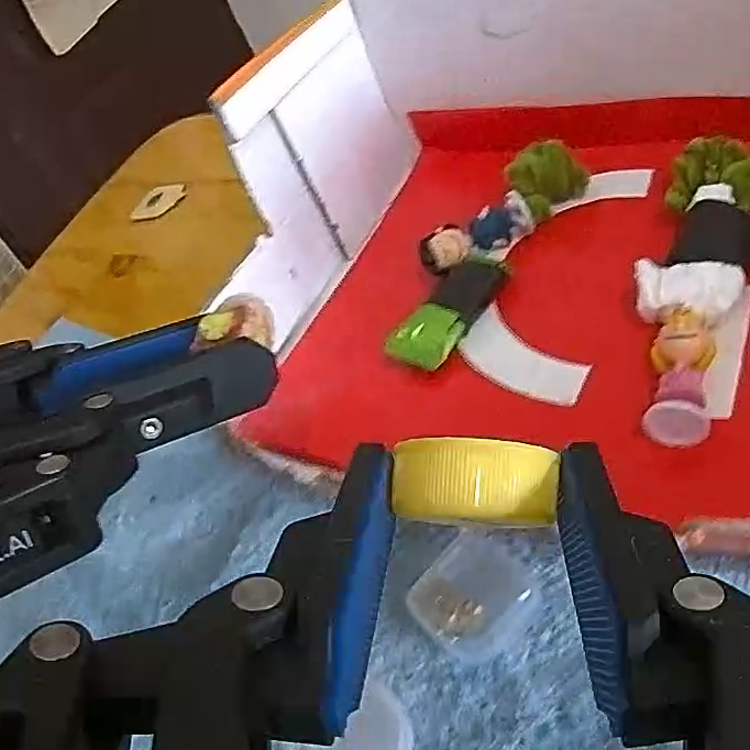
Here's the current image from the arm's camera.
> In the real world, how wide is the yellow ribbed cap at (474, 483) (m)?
Around 0.014 m across.
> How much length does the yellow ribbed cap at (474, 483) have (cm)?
Around 2.8 cm, longest side.
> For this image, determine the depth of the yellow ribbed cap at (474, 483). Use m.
0.103 m, roughly.
